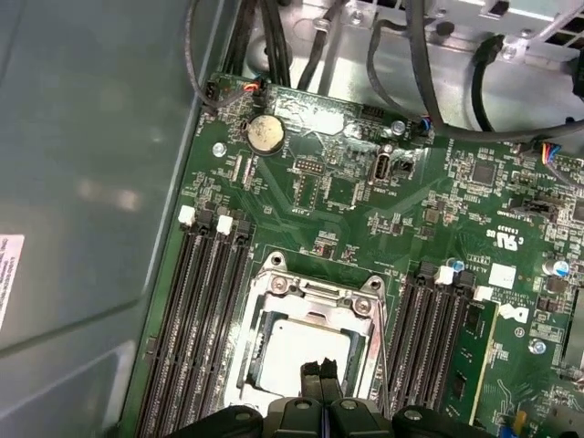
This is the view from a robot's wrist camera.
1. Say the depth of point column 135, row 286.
18.2 centimeters
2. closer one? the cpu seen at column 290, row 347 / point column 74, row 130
point column 74, row 130
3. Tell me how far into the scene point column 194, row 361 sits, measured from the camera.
19.7 centimeters
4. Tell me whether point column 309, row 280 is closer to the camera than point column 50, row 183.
no
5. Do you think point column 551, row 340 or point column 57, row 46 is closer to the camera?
point column 57, row 46
